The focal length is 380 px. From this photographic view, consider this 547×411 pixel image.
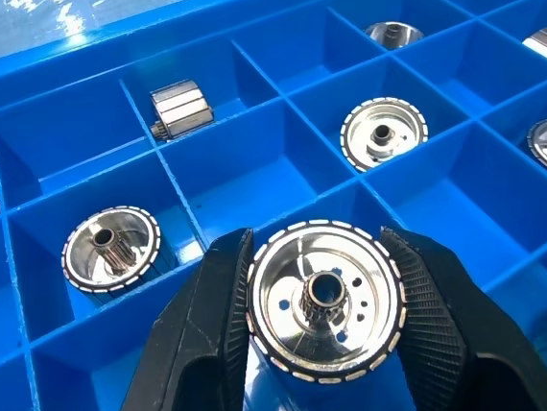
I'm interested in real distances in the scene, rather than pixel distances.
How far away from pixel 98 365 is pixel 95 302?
0.84 inches

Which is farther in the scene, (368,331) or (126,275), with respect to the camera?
(126,275)

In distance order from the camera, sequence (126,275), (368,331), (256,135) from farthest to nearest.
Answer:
(256,135) → (126,275) → (368,331)

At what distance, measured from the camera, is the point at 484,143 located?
0.485 feet

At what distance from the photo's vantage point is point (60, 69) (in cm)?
14.4

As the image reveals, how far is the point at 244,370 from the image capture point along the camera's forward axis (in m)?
0.080

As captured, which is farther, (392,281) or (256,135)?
(256,135)

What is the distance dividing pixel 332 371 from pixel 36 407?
0.074m

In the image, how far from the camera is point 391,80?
174 mm

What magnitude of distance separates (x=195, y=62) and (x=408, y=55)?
0.321 feet

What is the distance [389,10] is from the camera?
205mm

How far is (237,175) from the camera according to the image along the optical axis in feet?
0.568

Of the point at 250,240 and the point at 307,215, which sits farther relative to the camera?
the point at 307,215

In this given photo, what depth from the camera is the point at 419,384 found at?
0.260 ft

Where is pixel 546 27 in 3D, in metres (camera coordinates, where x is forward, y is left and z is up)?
(0.181, -0.133, 0.087)

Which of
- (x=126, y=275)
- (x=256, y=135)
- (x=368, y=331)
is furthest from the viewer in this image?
(x=256, y=135)

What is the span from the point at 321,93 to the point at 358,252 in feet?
0.309

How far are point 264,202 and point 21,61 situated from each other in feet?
0.355

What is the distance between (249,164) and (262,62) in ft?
0.185

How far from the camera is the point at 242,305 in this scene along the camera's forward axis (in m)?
0.080

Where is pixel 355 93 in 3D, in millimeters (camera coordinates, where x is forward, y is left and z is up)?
(174, -38, 52)

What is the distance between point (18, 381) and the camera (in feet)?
0.352

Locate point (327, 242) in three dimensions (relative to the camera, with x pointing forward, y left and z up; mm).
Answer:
(93, -13, -9)
